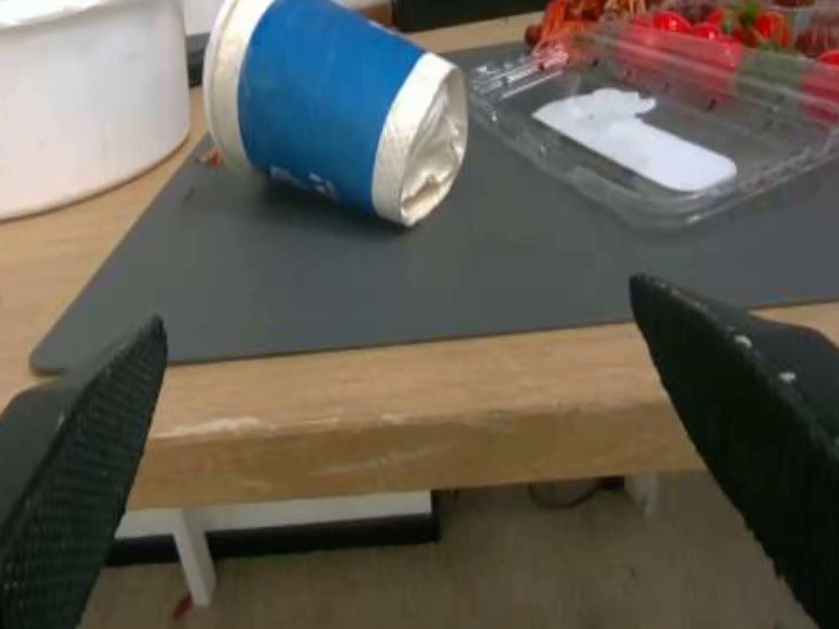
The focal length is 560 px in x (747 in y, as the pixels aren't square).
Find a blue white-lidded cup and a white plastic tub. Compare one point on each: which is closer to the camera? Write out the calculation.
Blue white-lidded cup: at (326, 102), depth ≈ 25.1 cm
White plastic tub: at (16, 106), depth ≈ 31.8 cm
Compare the depths: 25.1 < 31.8
Answer: blue white-lidded cup
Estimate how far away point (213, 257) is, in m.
0.265
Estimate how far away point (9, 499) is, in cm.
7.1
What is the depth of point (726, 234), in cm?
21.2
